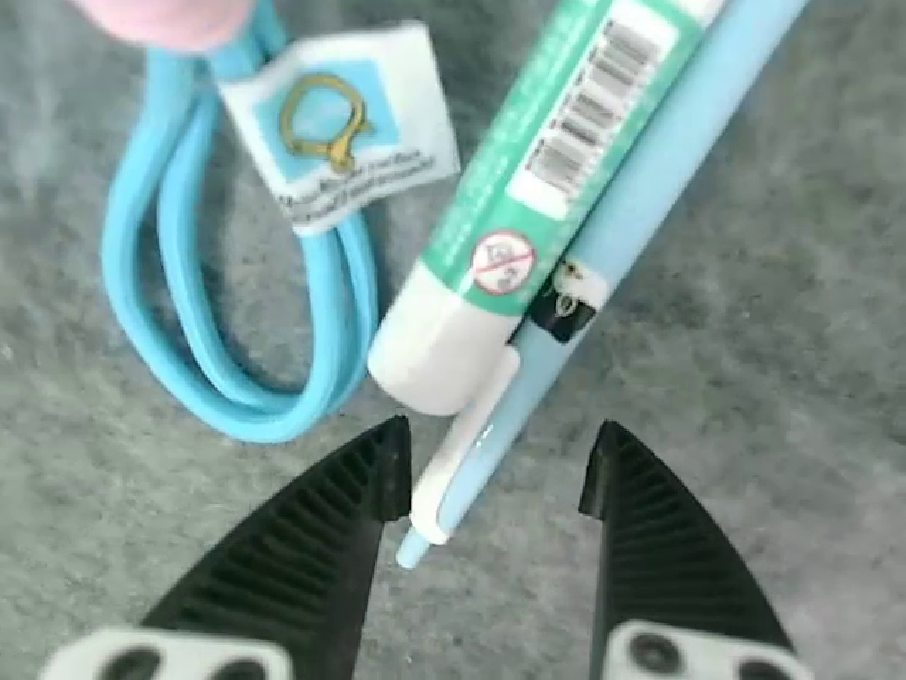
Width-wise, the paper tag @ 344,123 comes in at 0.031 meters.
The photo places the paper tag @ 344,123 at a depth of 0.098 meters.
From the lens, the pale blue pen is about 0.094 meters away.
The straight-line distance between the pale blue pen @ 750,29 and the paper tag @ 344,123 is 0.062 meters.
